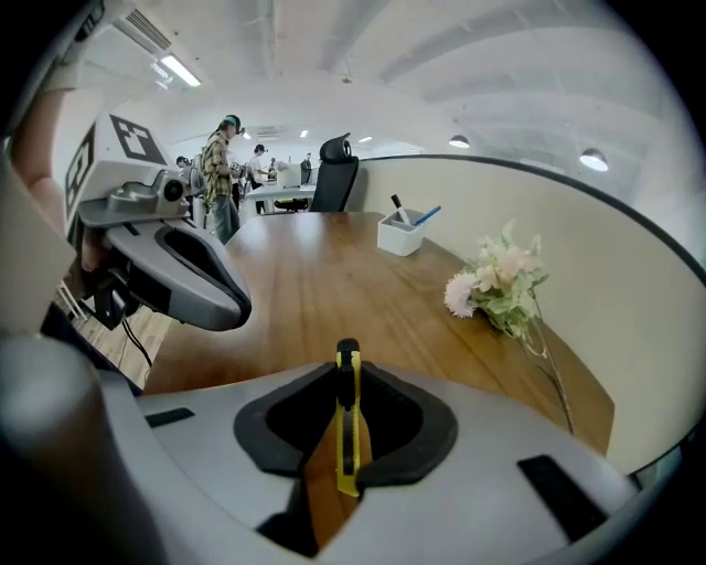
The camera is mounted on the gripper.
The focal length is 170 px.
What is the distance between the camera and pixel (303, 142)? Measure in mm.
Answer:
3523
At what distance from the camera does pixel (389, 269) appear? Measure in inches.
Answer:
12.6
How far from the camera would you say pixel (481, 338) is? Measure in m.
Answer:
0.186
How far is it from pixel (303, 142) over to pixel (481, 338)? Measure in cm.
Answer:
512.4
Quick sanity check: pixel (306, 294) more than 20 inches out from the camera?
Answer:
No.
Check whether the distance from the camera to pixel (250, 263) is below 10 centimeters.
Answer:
No.
